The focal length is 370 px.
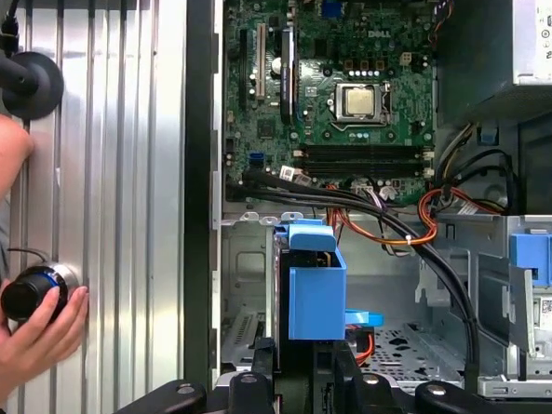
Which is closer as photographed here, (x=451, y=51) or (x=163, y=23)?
(x=451, y=51)

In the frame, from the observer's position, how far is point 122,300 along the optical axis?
0.451 m

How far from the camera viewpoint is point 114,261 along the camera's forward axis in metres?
0.452

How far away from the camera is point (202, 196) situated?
0.905ft

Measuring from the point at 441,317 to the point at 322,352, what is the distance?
0.328m

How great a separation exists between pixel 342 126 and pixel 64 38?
36.0 centimetres

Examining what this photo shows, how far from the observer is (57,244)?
0.459 meters

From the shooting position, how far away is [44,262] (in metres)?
0.442

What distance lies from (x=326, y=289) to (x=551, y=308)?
0.254 meters

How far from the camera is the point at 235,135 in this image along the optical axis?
43.1cm

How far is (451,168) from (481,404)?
38.1cm

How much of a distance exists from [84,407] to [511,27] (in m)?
0.603

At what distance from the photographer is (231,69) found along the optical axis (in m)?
0.433

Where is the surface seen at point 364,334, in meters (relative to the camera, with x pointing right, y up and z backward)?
(0.072, -0.104, -0.298)

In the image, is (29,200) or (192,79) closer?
(192,79)

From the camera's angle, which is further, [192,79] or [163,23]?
[163,23]

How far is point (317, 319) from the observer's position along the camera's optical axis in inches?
4.99

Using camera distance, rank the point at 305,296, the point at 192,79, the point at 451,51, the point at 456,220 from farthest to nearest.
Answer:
the point at 451,51 > the point at 456,220 > the point at 192,79 > the point at 305,296

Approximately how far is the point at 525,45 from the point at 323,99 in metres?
0.203

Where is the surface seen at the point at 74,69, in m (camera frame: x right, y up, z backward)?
(-0.250, 0.171, -0.456)

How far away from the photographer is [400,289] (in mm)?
442

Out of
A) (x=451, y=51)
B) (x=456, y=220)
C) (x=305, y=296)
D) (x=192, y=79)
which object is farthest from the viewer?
(x=451, y=51)

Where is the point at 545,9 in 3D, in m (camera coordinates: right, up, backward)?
(0.214, 0.157, -0.287)
